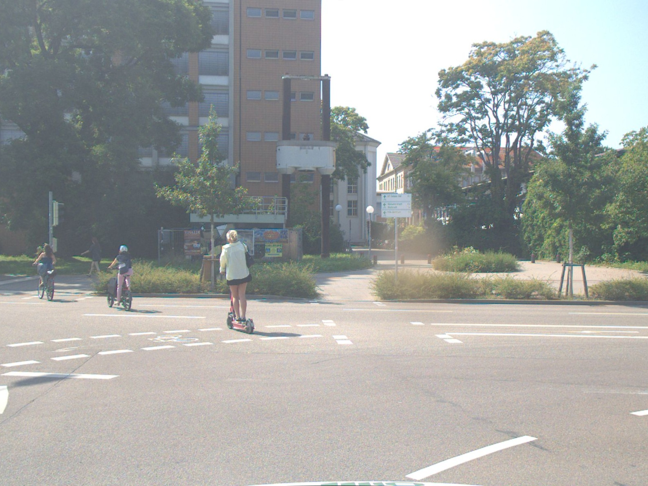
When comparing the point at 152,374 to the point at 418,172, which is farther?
the point at 418,172

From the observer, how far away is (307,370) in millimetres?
8484

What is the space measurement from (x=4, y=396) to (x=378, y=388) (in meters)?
3.99

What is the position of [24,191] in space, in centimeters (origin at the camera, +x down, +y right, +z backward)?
(-234, -1439, -3168)

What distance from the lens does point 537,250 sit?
43.7 m

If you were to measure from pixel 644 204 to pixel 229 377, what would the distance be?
24.7 meters

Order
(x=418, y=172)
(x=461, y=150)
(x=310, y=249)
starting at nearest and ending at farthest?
(x=310, y=249)
(x=461, y=150)
(x=418, y=172)

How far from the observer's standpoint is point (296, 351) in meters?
10.2

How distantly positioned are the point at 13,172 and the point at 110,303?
1574cm

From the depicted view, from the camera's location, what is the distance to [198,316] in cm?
1589

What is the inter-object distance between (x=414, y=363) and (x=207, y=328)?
5.66 m

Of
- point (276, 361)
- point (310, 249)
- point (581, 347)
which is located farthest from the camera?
point (310, 249)

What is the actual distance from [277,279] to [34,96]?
17.0 metres

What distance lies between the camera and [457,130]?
51.3 meters

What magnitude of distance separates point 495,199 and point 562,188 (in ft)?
108

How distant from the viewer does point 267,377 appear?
8.16 meters

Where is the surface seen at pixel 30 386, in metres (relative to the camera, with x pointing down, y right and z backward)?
(1.56, -3.34, -7.52)

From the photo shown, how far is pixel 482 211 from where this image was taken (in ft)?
171

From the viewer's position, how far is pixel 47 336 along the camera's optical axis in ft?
39.5

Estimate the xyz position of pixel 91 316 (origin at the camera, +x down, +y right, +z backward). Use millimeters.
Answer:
(1685, -5601, -15907)

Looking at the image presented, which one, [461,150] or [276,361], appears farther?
[461,150]

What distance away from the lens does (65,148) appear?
33657mm
